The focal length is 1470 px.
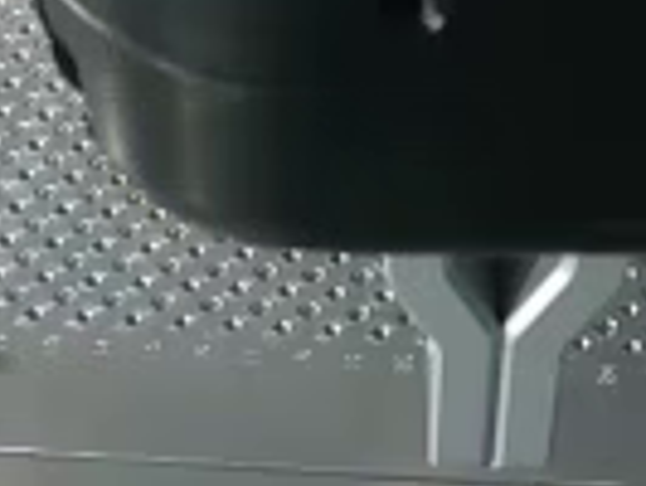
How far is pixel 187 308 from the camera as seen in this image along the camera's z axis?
0.598 m

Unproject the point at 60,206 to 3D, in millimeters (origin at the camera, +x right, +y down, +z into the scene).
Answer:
(-112, -15, 641)

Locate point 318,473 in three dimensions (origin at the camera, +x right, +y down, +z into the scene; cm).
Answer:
(-0.2, 8.5, 54.0)

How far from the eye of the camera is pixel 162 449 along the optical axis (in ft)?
1.796

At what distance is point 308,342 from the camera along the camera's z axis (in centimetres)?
58.5

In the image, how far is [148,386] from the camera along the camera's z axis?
1.868 feet

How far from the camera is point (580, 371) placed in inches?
22.55

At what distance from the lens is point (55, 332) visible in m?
0.589

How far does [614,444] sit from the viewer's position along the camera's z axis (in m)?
0.546

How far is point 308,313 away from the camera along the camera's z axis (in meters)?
0.598

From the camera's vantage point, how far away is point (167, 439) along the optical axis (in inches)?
21.69

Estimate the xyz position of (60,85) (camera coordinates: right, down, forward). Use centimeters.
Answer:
(-12.1, -7.2, 69.9)
